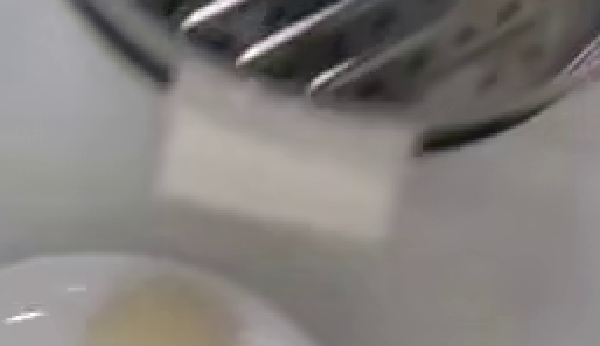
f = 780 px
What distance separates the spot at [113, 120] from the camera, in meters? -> 0.44 m
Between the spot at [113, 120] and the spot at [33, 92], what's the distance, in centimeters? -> 4 cm
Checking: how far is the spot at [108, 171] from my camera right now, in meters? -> 0.44 m
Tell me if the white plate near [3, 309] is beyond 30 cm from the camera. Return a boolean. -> True
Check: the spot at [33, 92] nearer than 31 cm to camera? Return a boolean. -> False
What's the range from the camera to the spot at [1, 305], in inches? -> 17 in
